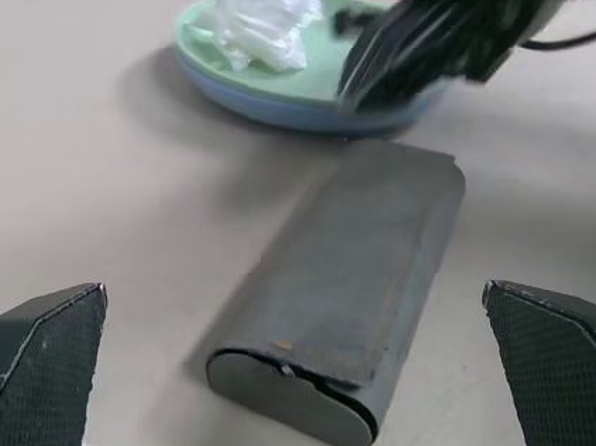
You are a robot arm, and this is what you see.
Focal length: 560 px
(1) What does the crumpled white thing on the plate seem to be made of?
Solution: It looks like thin plastic or tissue paper.
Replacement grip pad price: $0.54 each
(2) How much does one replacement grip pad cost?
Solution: One replacement grip pad costs $0.54.
(3) How much distance lies between the light blue plate near (262, 109) and the spot at (413, 134), point to point, in centimeters? Digits only.
Solution: 9.5
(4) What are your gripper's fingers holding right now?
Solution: Nothing
(5) What's the camera-distance offset of the spot at (209, 277) beyond the spot at (296, 360), in centimeters? Digits only.
Solution: 6.7
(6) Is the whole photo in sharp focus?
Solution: No, the image is soft, and the dark object at the top right is especially blurry.
